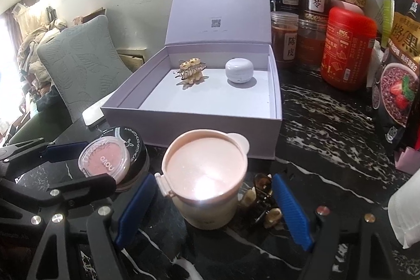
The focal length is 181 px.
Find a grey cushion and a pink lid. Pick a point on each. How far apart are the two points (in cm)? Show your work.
Grey cushion: at (82, 62), depth: about 68.1 cm
Pink lid: at (206, 174), depth: about 11.3 cm
Gap in the image plane: about 72.1 cm
Depth gap = 68.1 - 11.3 = 56.8 cm
Distance = sqrt(gap in the image plane^2 + depth gap^2) = sqrt(72.1^2 + 56.8^2) = 91.8 cm
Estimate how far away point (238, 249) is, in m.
0.129
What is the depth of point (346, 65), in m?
0.244
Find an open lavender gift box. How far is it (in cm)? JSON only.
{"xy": [203, 124], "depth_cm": 18.3}
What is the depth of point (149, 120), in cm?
19.9
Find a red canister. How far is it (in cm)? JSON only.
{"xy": [348, 50], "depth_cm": 22.6}
